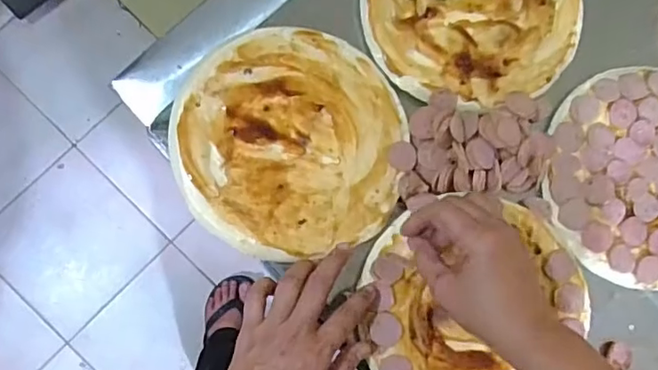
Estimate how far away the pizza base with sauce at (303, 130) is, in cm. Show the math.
Edge pixels: (168, 136), (409, 136)
True size ≈ 20.8 cm
Size in the image = 409 - 168 = 241 px
Focal length ≈ 570 px
Depth = focal length × true size / size in the image = 570 × 20.8 / 241 = 49.2 cm
